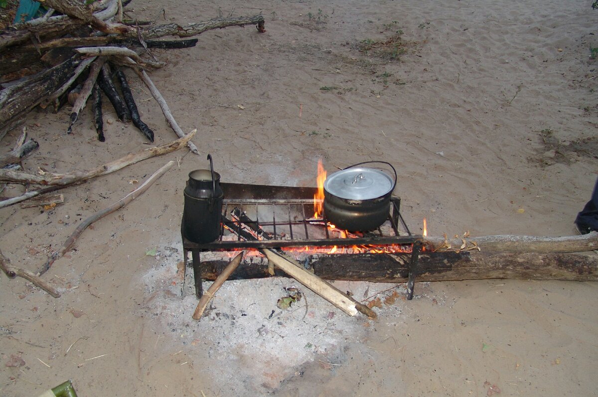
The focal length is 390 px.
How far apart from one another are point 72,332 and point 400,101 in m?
6.07

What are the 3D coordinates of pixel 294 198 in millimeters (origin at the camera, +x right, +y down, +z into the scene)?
(-47, 5, 3854)

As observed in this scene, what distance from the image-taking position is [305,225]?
3.37 m

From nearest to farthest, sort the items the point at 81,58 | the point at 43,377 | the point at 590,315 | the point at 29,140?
1. the point at 43,377
2. the point at 590,315
3. the point at 29,140
4. the point at 81,58

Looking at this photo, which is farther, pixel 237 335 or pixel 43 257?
pixel 43 257

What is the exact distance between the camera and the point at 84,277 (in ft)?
11.5

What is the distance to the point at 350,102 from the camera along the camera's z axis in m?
6.97

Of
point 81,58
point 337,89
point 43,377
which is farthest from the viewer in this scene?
point 337,89

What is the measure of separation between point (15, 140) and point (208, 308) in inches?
150

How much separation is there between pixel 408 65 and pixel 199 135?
4.98 m

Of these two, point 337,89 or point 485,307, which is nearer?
point 485,307

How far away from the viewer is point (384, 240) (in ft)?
10.1

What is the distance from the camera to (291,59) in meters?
8.43

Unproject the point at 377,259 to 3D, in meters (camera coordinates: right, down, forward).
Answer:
(0.68, 0.53, 3.35)

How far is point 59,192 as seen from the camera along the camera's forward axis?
4.43 metres

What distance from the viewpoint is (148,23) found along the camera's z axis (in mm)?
8664

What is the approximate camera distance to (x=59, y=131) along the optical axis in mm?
5355

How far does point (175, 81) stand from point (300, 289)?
5.22 metres

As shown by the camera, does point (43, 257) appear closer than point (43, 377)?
No

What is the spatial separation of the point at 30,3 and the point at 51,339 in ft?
20.1

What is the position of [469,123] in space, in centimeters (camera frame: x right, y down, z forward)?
(285, -125, 647)

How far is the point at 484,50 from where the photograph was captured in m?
8.78

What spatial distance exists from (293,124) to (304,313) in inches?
144
